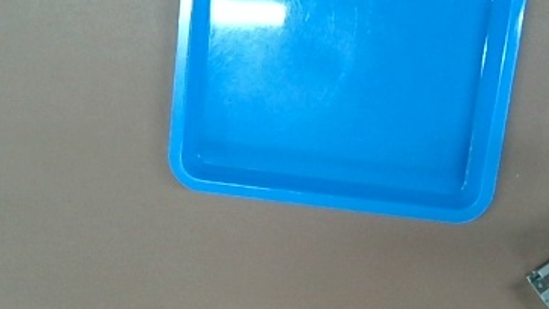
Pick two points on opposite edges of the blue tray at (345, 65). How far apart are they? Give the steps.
Real size ≈ 32.9 cm
Edges: (177, 53), (508, 93)
Size in the image = √((508 - 177)² + (93 - 53)²) = 333 px
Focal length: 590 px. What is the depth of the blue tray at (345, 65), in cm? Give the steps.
Distance = focal length × real size / size in the image = 590 × 32.9 / 333 = 58.3 cm
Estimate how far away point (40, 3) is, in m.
0.597
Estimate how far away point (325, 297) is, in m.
0.647
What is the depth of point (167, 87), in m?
0.610
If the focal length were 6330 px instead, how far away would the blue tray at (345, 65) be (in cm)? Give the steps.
Distance = focal length × real size / size in the image = 6330 × 32.9 / 333 = 625.4 cm
